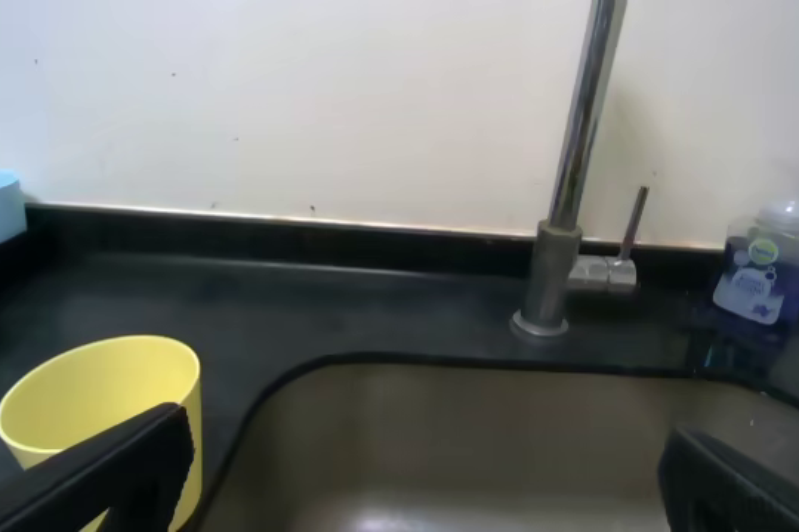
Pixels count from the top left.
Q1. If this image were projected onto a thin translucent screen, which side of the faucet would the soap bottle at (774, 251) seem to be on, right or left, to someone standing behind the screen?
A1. left

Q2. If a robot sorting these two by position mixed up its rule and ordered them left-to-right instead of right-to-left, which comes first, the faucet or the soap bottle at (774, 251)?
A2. the faucet

